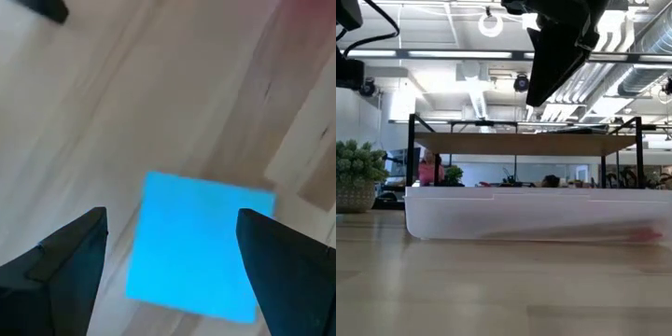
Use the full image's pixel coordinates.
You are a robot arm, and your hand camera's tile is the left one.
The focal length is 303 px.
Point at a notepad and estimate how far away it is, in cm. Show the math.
Position in the image: (200, 243)
Edge pixels: (187, 312), (211, 181)
Apparent span = sqrt((211 - 187)^2 + (312 - 181)^2) = 133 px
Real span: about 7.4 cm
Distance from the camera = focal length * real span / apparent span = 303 * 7.4 / 133 = 16.9 cm
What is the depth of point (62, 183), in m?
0.185
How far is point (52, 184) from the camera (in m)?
0.185
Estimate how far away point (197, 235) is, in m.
0.169
